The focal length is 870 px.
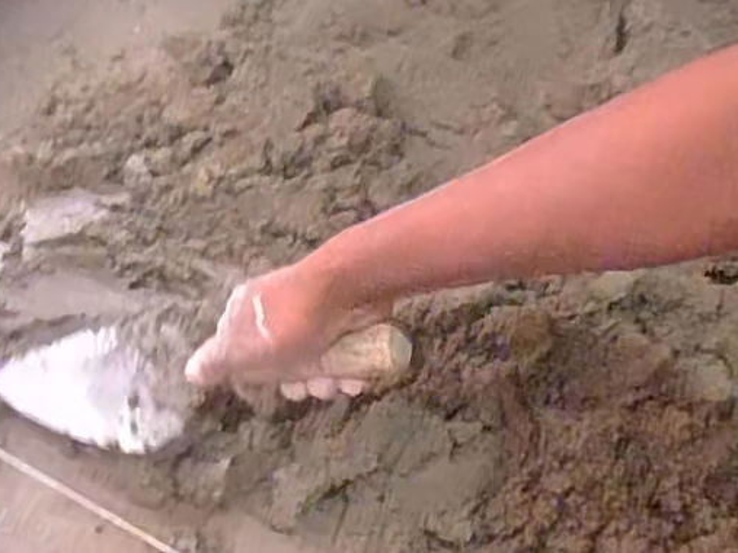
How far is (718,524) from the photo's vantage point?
1.892ft

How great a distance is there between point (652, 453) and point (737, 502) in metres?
0.066

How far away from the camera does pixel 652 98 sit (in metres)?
0.367

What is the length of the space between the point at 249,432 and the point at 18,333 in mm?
181

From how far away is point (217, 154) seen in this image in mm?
662

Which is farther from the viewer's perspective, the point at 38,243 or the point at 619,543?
the point at 38,243

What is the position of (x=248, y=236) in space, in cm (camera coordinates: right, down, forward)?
(-8.9, -3.0, 64.1)

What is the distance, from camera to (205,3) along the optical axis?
0.756m

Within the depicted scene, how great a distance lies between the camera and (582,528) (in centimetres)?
57.8

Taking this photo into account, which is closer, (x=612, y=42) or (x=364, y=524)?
(x=364, y=524)

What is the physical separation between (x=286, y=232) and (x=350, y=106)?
0.113m

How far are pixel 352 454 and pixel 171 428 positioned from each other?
0.122 meters

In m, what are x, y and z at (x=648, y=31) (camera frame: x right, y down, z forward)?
(0.230, -0.202, 0.711)

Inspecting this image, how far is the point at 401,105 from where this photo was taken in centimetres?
68.5

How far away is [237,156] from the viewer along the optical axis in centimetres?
66.2

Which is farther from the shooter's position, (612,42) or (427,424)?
(612,42)

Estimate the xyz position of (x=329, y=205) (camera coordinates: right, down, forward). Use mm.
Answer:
(-29, -53, 649)

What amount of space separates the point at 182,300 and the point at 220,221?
0.214 ft

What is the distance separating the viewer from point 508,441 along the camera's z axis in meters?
0.588

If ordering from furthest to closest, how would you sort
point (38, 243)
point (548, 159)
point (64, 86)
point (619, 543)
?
point (64, 86) > point (38, 243) > point (619, 543) > point (548, 159)

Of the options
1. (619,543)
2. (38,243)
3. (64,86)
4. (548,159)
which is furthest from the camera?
(64,86)

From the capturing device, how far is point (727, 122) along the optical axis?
1.148 feet

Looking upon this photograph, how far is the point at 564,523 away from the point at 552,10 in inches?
16.73
